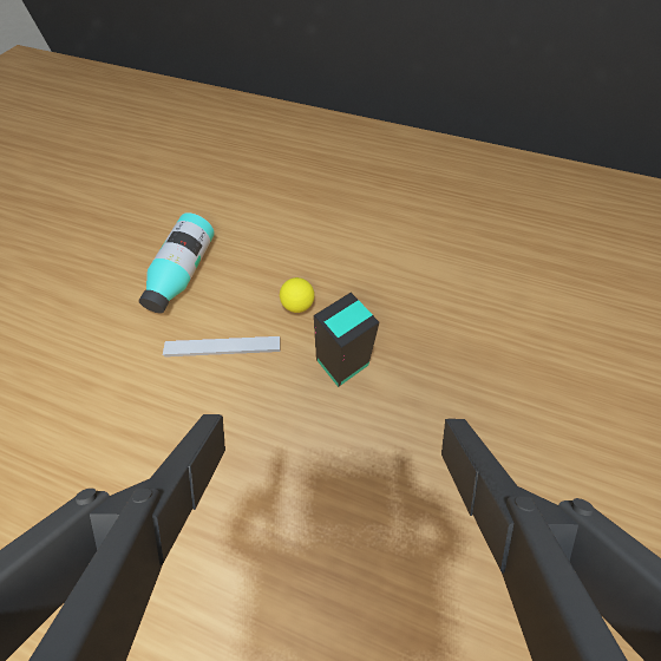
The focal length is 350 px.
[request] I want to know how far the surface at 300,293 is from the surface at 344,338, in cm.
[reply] 11.9
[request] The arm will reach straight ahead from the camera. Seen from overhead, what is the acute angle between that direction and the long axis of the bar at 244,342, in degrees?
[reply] 86
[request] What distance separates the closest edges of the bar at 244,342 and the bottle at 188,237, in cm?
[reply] 3.7
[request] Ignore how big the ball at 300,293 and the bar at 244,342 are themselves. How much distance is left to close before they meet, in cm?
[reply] 3.3
